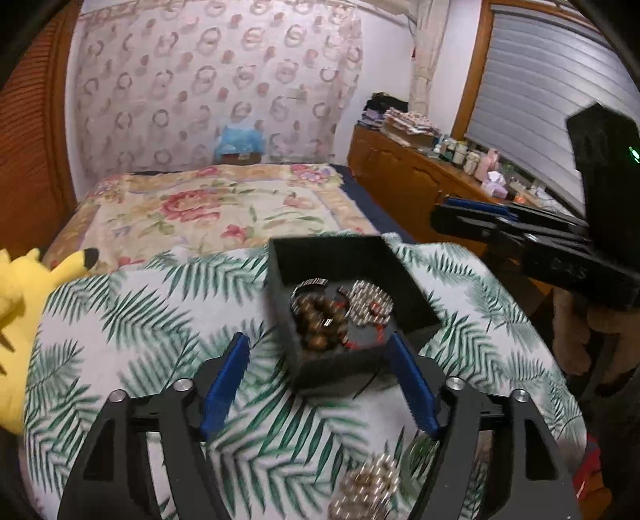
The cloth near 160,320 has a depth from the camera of 200 millimetres.
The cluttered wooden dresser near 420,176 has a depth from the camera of 1414 millimetres.
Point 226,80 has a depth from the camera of 1300 millimetres.
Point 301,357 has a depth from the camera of 149 millimetres.
